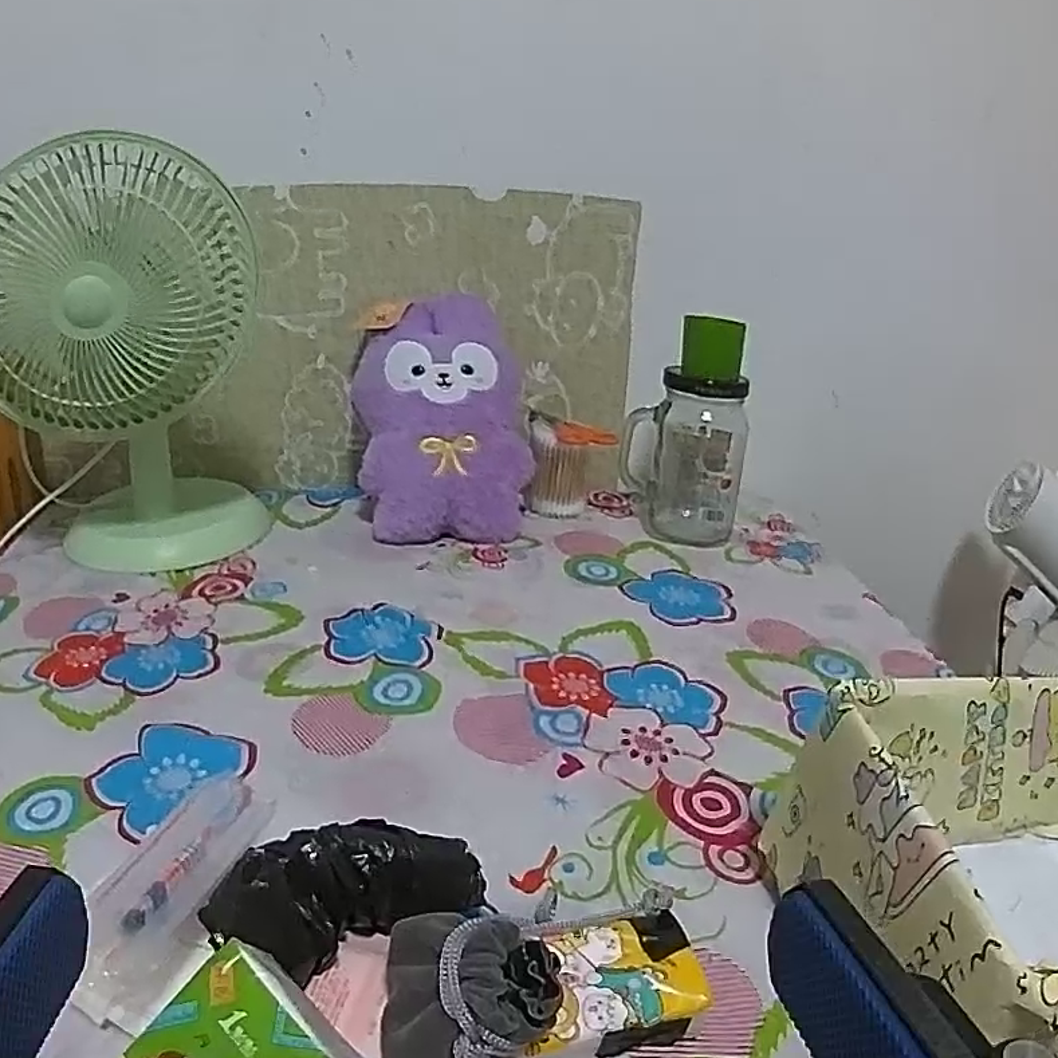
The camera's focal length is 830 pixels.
Operator: In a copy of this image mirrored top-to-bottom, is the green desk fan to the left or right of the yellow cartoon pouch?
(a) right
(b) left
Robot: (b)
Operator: Would moving the gripper rightward in the image take it from the black crinkled roll toward the green desk fan?
(a) yes
(b) no
Robot: (b)
Operator: Counting items across the picture from one side, which side, left or right, should you count from for the yellow cartoon pouch to be counted before the green tissue pack?
(a) left
(b) right
Robot: (b)
Operator: With a depth crop keeping only points closer than some threshold, which of the purple plush toy or the black crinkled roll could be kept while the other is removed?
(a) the black crinkled roll
(b) the purple plush toy
Robot: (a)
Operator: Along the camera's left-right direction, which way would the green tissue pack have to move to get closer to the grey scrunchie: right or left?
(a) left
(b) right
Robot: (b)
Operator: In a nearest-first ordering of the yellow cartoon pouch and the green desk fan by distance from the camera, would placing the green desk fan second be correct or wrong?
(a) correct
(b) wrong
Robot: (a)
